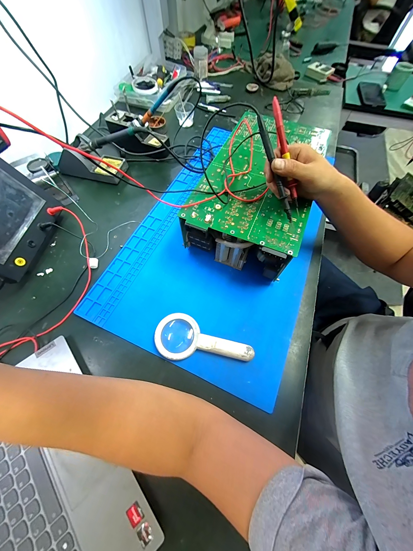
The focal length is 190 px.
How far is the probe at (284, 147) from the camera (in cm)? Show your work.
Opposite edges: (274, 96), (297, 213)
True size ≈ 18.3 cm
Size in pixels = √((297 - 274)² + (213 - 96)²) = 119 px
Distance = focal length × true size / size in pixels = 190 × 18.3 / 119 = 29.2 cm
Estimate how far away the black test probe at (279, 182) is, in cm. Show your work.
Opposite edges: (257, 113), (290, 221)
True size ≈ 17.1 cm
Size in pixels = √((290 - 257)² + (221 - 113)²) = 113 px
Distance = focal length × true size / size in pixels = 190 × 17.1 / 113 = 28.8 cm
